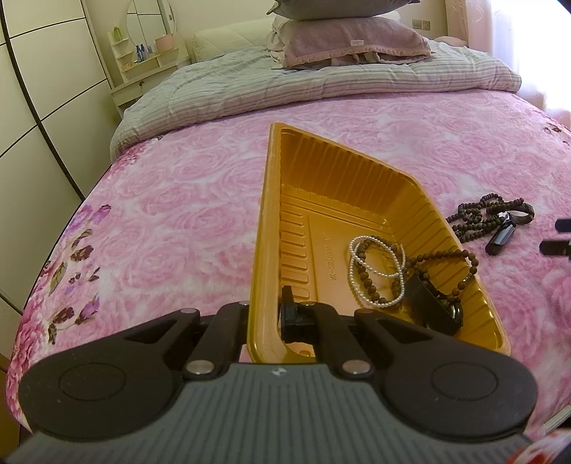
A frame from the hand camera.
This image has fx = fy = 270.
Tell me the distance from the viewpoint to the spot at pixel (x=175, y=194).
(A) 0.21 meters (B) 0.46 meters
(B)
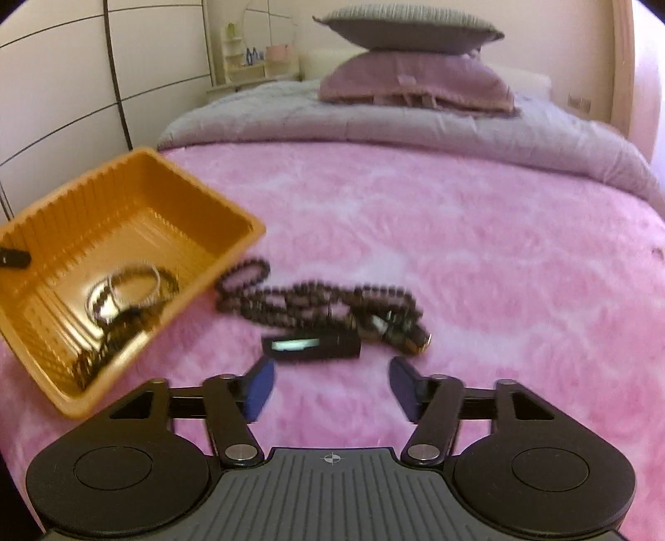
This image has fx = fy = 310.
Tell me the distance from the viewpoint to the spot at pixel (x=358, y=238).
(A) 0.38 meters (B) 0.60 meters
(A)
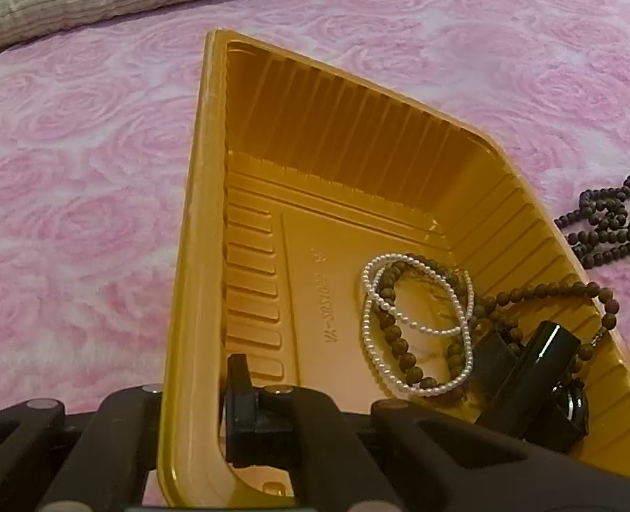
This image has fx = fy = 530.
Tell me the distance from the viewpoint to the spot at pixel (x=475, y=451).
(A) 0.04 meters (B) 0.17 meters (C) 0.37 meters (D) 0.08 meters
(D)
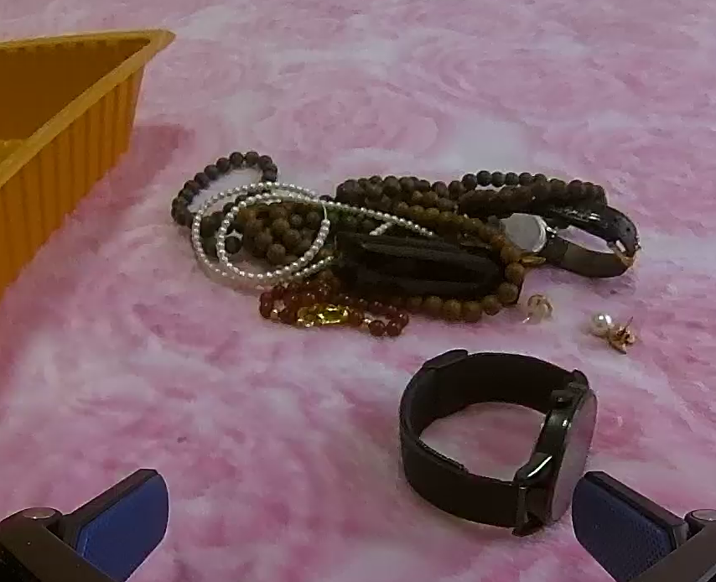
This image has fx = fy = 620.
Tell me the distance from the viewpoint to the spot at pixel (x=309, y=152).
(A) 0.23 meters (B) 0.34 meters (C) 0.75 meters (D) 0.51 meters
(B)
